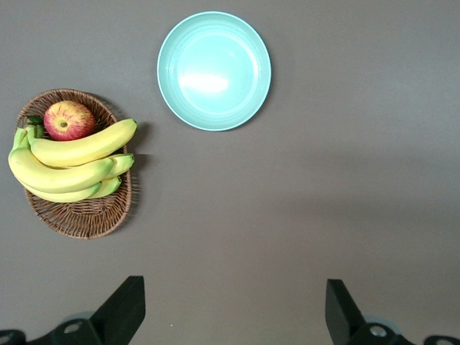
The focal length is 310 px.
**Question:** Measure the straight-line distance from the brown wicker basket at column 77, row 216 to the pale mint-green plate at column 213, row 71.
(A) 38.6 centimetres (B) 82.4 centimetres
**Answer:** A

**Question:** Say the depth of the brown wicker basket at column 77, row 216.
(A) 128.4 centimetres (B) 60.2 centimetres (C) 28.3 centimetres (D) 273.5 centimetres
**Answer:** B

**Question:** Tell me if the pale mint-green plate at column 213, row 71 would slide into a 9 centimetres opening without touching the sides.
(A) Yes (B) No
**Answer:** B

